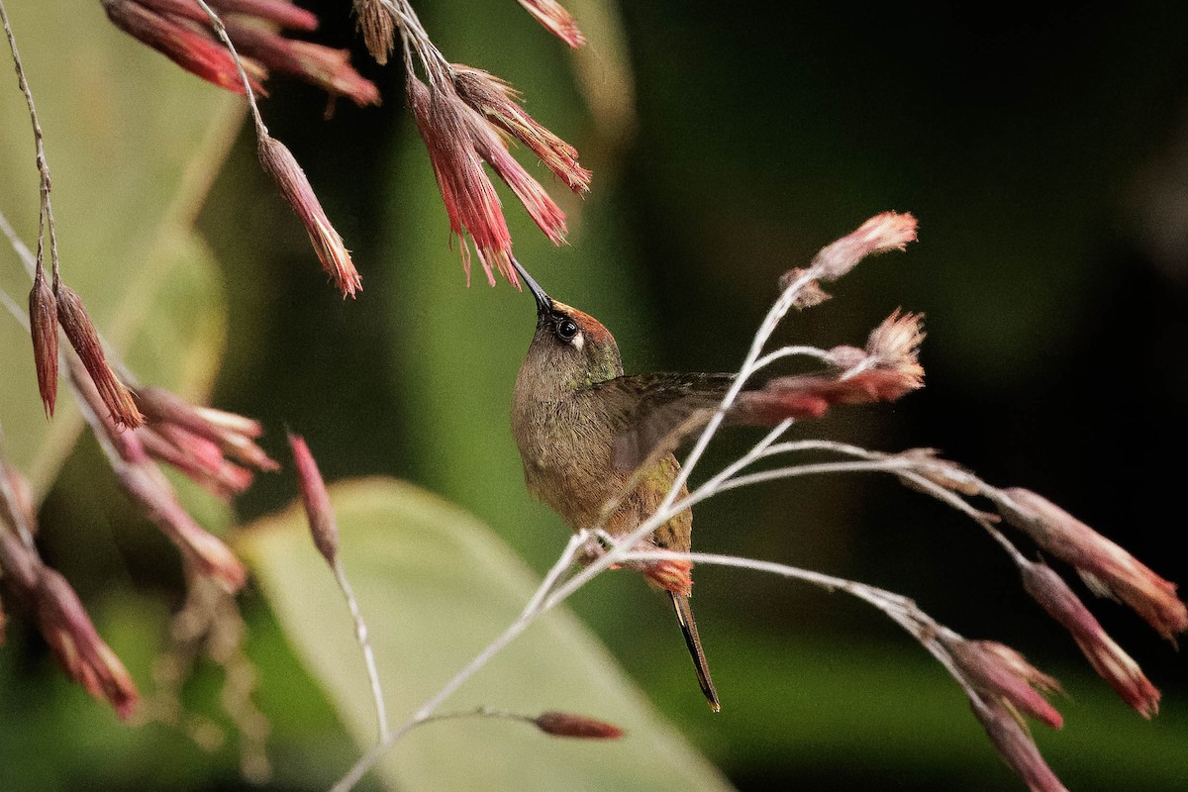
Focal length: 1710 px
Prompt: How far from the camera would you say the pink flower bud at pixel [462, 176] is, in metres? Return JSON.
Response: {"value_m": 0.294}

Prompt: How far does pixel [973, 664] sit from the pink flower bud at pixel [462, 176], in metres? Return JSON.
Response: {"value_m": 0.128}

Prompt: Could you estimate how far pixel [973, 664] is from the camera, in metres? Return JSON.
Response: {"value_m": 0.314}

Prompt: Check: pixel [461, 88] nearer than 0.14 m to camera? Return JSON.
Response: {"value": false}

